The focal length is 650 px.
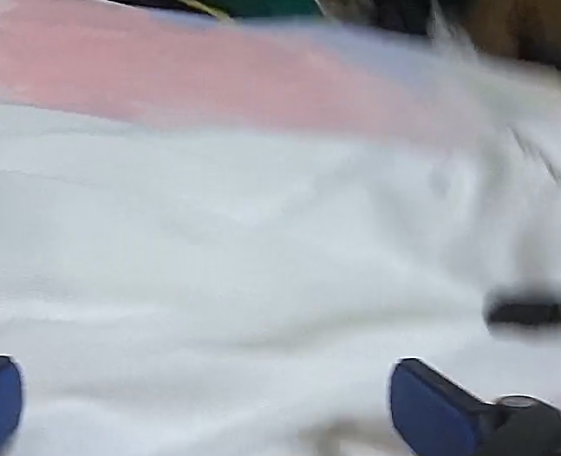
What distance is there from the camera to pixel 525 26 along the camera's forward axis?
6.075ft

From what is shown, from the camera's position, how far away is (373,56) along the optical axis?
742 mm

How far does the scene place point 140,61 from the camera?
1.811 ft

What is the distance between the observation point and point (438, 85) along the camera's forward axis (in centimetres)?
76.1

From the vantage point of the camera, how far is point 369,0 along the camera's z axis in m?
1.600

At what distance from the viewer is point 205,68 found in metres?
0.584

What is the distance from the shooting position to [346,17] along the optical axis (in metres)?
1.547

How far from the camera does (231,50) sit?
0.632 m

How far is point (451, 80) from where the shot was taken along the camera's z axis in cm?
79.5
